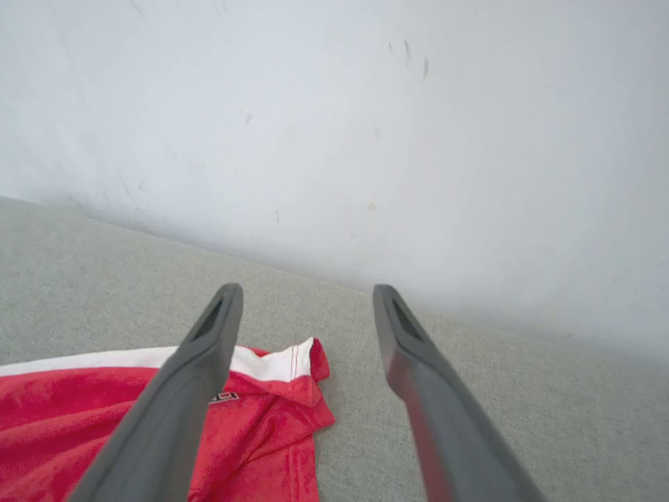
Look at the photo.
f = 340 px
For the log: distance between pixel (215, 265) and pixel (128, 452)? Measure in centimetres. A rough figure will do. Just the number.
35
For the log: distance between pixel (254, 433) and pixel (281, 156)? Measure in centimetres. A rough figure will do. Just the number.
28
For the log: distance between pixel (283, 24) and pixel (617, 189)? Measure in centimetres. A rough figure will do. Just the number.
33
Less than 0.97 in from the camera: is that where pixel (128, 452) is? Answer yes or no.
No
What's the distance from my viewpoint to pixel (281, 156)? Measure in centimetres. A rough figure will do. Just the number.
39
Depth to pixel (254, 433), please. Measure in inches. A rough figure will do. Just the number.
9
